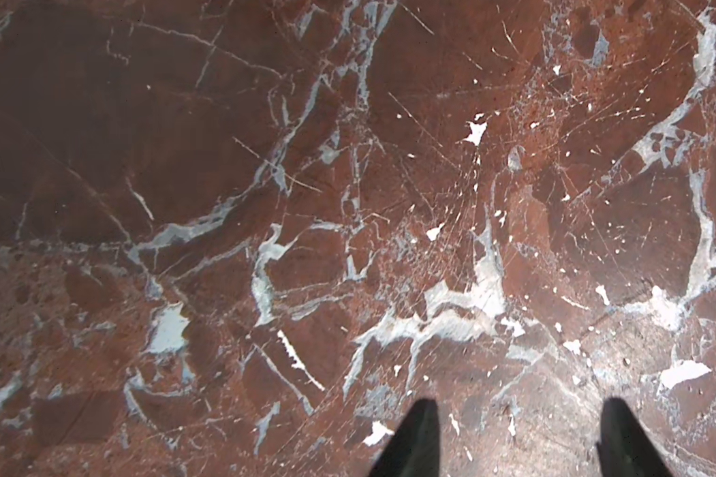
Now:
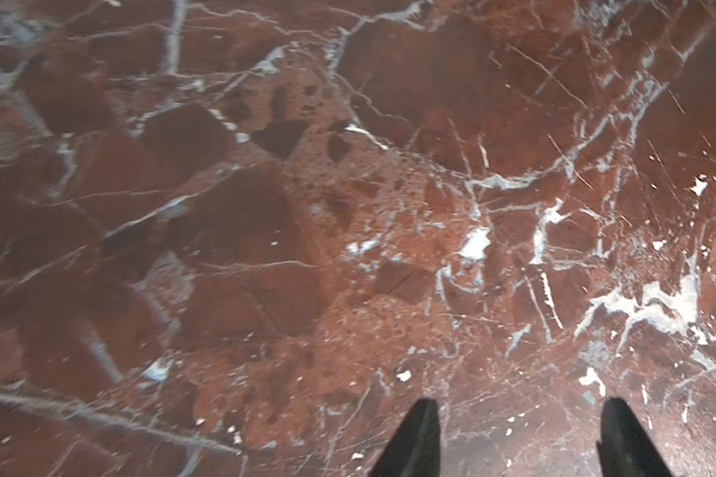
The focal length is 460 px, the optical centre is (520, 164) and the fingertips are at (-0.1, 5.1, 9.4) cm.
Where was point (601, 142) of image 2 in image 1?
[318, 120]
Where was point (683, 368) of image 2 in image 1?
[499, 373]
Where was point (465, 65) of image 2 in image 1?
[69, 78]
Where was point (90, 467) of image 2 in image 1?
out of view
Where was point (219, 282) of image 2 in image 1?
out of view
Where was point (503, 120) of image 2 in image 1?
[156, 141]
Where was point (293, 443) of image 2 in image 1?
out of view
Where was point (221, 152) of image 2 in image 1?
out of view
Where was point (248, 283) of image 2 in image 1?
out of view
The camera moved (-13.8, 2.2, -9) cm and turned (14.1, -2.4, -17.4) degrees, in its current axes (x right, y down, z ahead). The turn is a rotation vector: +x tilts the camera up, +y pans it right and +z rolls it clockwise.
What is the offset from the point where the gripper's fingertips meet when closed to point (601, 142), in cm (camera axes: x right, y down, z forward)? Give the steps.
Match in image 1: (318, 120)
Lens distortion: small
With the camera's turn undone = (318, 120) rotated by (-14.1, 2.4, 17.4) degrees = (347, 177)
Disparity in x = 347 - 601 = -254 px
Pixels from centre = 347 - 520 = -173 px
Depth = (focal length * move right - pixels from centre * move ahead) / disparity = (460 * (-13.8) - (-173) * (-9)) / (-254) = (-6348 - 1557) / (-254) = -7905 / (-254) = 31.1 cm
Right of the camera = (x - centre x) * depth / focal length = (601 - 520) * 31.1 / 460 = 5.5 cm
Down from the camera = (y - centre y) * depth / focal length = (142 - 164) * 31.1 / 460 = -1.5 cm
Offset = (right, down, depth) - fingertips = (5.5, -1.5, 31.1) - (-0.1, 5.1, 9.4) = (5.6, -6.6, 21.7) cm
Between the fingers? no
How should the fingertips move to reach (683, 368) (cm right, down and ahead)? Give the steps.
Match in image 1: (499, 373)
Lens distortion: small
With the camera's turn undone = (499, 373) rotated by (-14.1, 2.4, 17.4) degrees = (426, 511)
Disparity in x = 426 - 683 = -257 px
Pixels from centre = 426 - 520 = -94 px
Depth = (focal length * move right - pixels from centre * move ahead) / disparity = (460 * (-13.8) - (-94) * (-9)) / (-257) = (-6348 - 846) / (-257) = -7194 / (-257) = 28.0 cm
Right of the camera ≈ 10.0 cm
Down from the camera ≈ 11.6 cm
Offset = (right, down, depth) - fingertips = (10.0, 11.6, 28.0) - (-0.1, 5.1, 9.4) = (10.1, 6.5, 18.6) cm
Between the fingers? no
